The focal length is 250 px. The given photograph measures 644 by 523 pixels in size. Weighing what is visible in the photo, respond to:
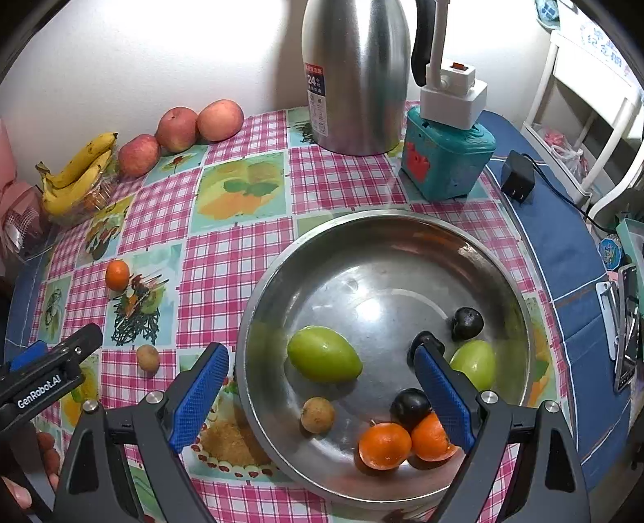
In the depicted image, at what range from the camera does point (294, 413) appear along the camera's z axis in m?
0.165

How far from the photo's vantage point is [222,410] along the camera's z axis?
17.0cm

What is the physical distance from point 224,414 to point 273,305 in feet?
0.342

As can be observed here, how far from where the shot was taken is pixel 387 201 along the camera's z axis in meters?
0.259

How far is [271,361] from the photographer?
0.179 meters

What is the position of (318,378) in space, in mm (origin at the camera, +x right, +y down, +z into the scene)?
(-2, 80, 158)

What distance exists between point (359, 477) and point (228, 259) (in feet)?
0.747

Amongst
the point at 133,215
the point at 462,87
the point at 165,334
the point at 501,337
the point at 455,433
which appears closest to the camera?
the point at 455,433

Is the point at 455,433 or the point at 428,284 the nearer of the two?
the point at 455,433

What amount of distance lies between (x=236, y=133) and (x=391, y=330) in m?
0.370

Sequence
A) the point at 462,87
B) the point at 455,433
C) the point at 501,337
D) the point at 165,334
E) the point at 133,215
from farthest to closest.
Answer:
1. the point at 133,215
2. the point at 165,334
3. the point at 501,337
4. the point at 462,87
5. the point at 455,433

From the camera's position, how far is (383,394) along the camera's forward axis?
17.1 cm

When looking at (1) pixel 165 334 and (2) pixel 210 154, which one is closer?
(1) pixel 165 334

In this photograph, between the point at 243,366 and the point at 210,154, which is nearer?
the point at 243,366

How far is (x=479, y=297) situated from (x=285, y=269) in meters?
0.173

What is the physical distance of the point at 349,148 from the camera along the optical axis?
293mm

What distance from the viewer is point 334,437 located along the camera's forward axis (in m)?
0.157

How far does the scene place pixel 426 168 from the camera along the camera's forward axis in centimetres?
22.7

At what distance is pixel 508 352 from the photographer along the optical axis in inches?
6.26

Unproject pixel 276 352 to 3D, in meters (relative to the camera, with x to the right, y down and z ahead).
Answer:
(-0.036, 0.071, 0.185)

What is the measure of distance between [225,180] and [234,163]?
3.3 cm

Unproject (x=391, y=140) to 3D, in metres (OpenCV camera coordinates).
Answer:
(0.090, -0.159, 0.291)

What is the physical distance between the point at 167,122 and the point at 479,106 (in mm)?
428
